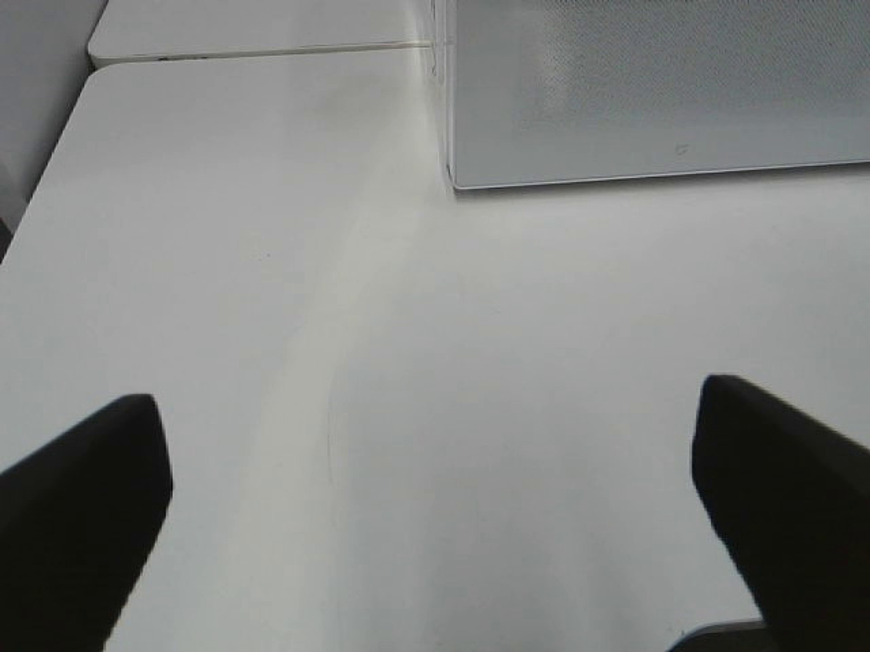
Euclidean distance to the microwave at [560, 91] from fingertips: 39.4 centimetres.
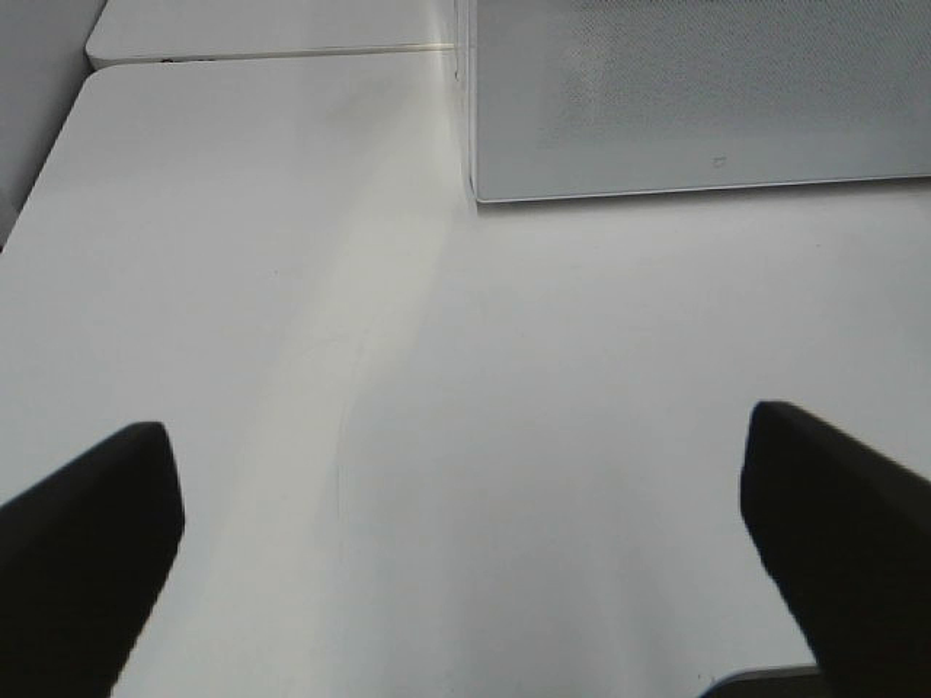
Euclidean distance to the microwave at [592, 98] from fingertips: 40.2 centimetres.
